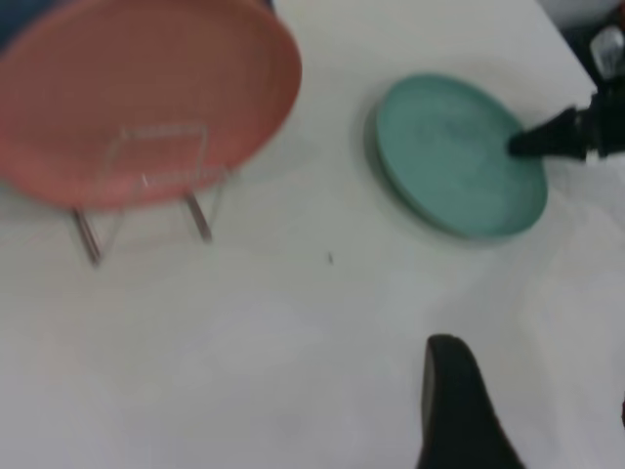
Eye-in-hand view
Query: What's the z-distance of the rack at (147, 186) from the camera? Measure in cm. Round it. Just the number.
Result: 44
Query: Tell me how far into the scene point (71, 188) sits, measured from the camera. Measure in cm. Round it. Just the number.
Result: 41
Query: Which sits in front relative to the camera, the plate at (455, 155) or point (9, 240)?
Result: point (9, 240)
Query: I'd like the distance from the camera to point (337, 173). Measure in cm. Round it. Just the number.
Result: 55
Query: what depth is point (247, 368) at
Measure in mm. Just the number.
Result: 430
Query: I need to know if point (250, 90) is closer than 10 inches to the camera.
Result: No.
